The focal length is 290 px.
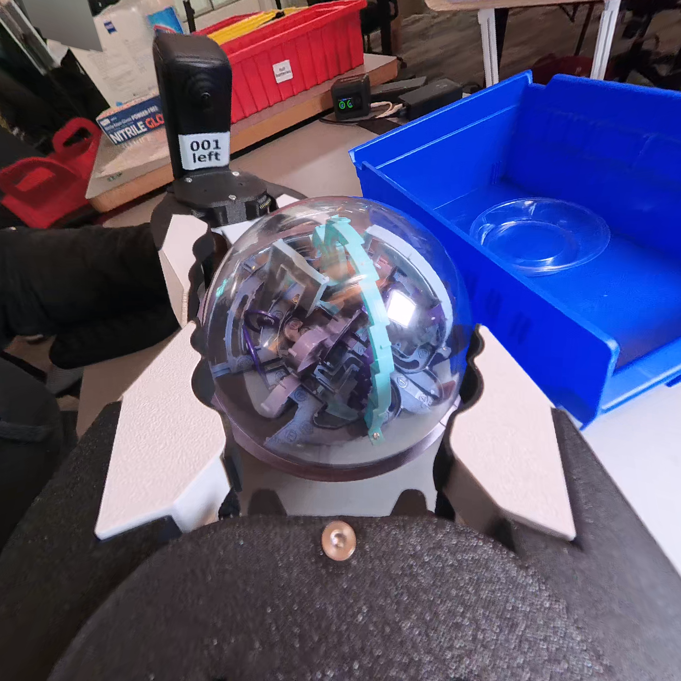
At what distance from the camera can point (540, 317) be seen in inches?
5.91

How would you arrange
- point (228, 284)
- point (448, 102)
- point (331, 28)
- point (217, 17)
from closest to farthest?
1. point (228, 284)
2. point (448, 102)
3. point (331, 28)
4. point (217, 17)

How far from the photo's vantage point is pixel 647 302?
0.228 metres

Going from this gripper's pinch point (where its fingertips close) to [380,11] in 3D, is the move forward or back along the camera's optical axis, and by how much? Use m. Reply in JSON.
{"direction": "forward", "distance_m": 2.445}

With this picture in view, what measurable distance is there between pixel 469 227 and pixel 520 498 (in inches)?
13.12

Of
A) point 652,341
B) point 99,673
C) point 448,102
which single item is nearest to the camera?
point 99,673

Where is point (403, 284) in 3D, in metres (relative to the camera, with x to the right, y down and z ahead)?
(0.027, -0.024, 0.123)

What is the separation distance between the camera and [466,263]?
0.628 feet

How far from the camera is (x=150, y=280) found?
0.329 m

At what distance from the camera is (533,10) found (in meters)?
3.076

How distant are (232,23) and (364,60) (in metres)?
0.766

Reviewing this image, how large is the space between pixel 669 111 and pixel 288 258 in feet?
1.034

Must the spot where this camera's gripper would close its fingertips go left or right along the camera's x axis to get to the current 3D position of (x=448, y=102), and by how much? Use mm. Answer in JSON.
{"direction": "right", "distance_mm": 200}

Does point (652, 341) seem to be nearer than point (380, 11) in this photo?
Yes

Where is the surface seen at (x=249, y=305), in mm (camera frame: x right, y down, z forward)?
(-42, -16, 132)

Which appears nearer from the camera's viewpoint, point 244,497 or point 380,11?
point 244,497

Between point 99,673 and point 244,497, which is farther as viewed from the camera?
point 244,497

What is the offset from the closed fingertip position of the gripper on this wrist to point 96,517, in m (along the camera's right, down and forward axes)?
(-0.048, 0.049, -0.097)

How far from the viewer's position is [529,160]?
328 millimetres

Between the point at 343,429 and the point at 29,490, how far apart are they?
0.925ft

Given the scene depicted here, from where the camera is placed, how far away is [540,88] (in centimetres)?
28.9

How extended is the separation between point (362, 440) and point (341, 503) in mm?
100

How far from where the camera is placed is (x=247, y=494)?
21.6 centimetres

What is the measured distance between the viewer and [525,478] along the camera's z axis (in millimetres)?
63

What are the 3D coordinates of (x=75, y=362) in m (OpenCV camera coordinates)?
(-0.319, 0.026, 0.343)

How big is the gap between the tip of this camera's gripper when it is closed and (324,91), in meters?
0.723

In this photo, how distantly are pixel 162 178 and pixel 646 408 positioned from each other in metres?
0.816
